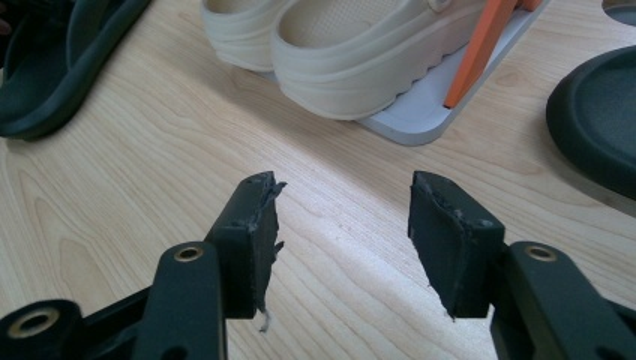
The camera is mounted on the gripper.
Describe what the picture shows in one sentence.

An open black gripper with worn fingertips is over a light wood-grain surface, with a pair of beige clogs by a grey board and an orange piece, black footwear at the upper left and a dark rounded object at the right.

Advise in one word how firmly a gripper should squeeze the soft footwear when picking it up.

Gently

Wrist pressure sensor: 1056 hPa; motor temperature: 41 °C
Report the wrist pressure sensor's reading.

The wrist pressure sensor reads 1056 hPa.

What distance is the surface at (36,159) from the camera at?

Roughly 11.5 in.

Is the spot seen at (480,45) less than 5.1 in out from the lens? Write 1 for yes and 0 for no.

0

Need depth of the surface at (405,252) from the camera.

Roughly 7.0 in.

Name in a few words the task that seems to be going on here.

Tidying or arranging shoes

